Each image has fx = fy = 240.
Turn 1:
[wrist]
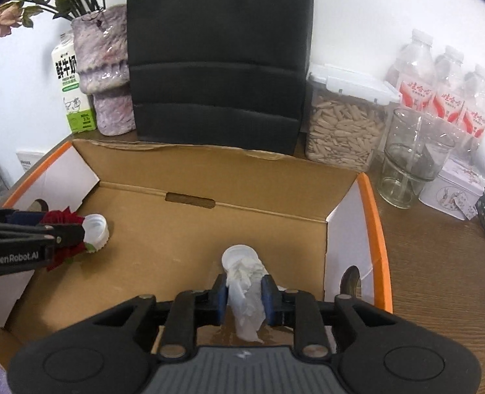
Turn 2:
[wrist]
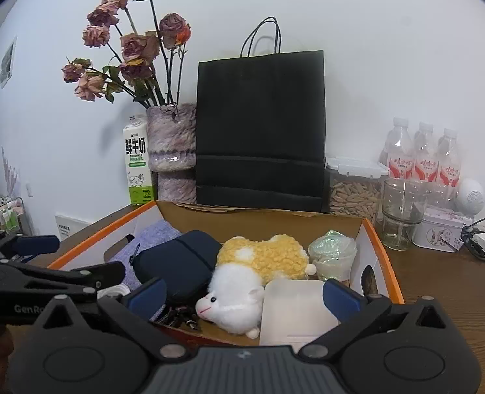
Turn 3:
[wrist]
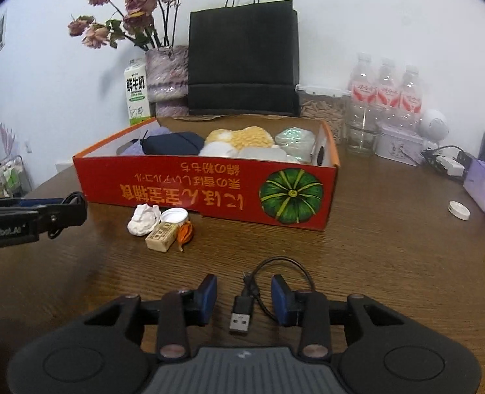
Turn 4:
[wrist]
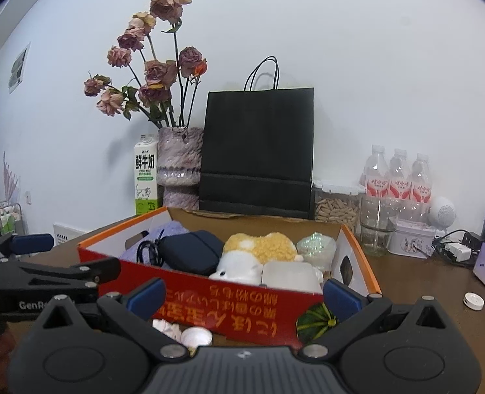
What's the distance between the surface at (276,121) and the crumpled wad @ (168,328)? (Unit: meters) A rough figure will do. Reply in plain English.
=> Approximately 0.44 metres.
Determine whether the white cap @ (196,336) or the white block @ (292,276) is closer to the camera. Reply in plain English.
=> The white cap, by the look of it.
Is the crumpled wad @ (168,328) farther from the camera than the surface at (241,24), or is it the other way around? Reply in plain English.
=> It would be the surface at (241,24).
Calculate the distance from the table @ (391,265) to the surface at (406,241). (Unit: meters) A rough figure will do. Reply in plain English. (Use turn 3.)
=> ~0.05 metres
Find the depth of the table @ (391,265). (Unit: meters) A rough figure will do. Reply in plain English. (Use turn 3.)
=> Close to 0.19 metres.
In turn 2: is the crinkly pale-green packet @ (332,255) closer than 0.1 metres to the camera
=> Nope
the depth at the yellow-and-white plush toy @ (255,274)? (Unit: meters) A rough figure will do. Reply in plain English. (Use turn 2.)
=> Its depth is about 0.23 metres.
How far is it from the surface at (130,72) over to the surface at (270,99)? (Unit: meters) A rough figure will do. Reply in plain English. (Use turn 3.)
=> Just about 0.42 metres.
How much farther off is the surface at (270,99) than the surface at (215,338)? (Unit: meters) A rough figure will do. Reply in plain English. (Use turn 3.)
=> Around 0.36 metres, I think.
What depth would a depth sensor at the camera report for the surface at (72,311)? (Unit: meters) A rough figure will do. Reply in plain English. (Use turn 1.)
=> Somewhere near 0.16 metres.
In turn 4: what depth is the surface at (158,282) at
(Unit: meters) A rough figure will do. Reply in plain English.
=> It's about 0.11 metres away.
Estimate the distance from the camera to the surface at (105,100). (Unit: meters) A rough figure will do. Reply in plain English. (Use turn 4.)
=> That's 0.49 metres.
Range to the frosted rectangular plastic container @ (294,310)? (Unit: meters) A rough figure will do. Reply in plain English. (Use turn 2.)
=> Approximately 0.18 metres.
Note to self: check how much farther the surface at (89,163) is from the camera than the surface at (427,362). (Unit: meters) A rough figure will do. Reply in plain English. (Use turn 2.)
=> The gap is 0.76 metres.
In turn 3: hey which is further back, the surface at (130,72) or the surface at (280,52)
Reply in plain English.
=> That would be the surface at (130,72).
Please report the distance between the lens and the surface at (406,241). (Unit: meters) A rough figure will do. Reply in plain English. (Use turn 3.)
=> Looks like 0.22 metres.
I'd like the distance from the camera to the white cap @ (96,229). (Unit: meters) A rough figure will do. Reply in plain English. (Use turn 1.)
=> It's roughly 0.21 metres from the lens.
